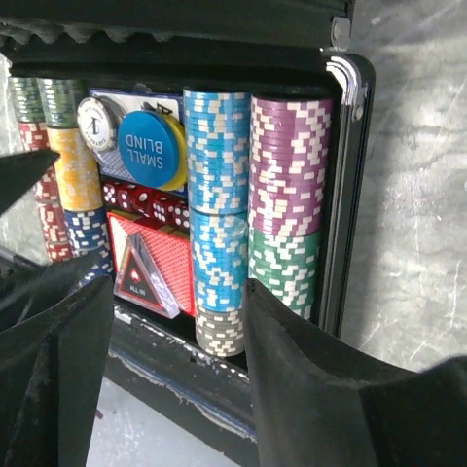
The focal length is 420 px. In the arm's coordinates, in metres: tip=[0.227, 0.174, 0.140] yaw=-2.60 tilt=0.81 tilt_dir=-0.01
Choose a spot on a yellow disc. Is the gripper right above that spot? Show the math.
Yellow disc: pixel (180, 177)
Going straight down, the gripper lands at: (302, 206)
Error right in the image ≈ -0.089 m
Error up in the image ≈ -0.007 m (measured in the arm's xy plane; from this camera angle, the point appears above the landing spot)
Image right, in the arm's axes = (cos(yaw), sin(yaw)) = (cos(-2.60), sin(-2.60)) = (-0.857, -0.516)
Image up, in the arm's axes = (-sin(yaw), cos(yaw)) = (0.516, -0.857)
Move = error right × image right + error up × image up = -0.089 × (-0.857, -0.516) + (-0.007) × (0.516, -0.857) = (0.073, 0.052) m
Target = tip + move = (0.227, 0.174) + (0.073, 0.052) = (0.300, 0.226) m
Length of the move = √(0.073² + 0.052²) = 0.090 m
Lined up (within 0.02 m)? 0.090 ≥ 0.02, so no
